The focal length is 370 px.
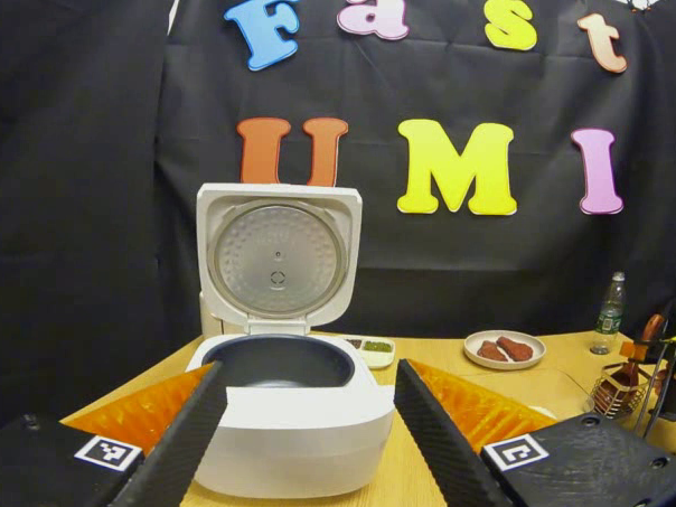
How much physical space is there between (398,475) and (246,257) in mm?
402

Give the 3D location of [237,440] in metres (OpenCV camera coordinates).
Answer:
(-0.078, 0.175, 0.245)

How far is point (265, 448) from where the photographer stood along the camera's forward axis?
249 millimetres

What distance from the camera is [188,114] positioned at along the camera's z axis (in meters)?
0.92

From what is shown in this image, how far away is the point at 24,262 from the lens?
0.58 meters

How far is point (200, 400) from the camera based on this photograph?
11.6cm

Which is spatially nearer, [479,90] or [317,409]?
[317,409]

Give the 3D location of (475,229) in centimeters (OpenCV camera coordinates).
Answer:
(38.7, -6.7, 95.2)

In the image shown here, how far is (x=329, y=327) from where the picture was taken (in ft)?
3.33

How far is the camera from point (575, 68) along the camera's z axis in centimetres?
81.6

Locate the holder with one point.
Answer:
(617,391)

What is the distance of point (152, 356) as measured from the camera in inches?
37.90

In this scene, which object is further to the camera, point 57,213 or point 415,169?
point 415,169

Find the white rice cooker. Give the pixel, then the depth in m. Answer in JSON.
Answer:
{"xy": [293, 435], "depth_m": 0.248}

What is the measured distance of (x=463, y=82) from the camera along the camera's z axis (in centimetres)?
90.1

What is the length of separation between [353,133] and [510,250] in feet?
1.94

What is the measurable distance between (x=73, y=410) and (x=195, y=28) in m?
1.37

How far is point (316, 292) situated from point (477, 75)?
0.89 m
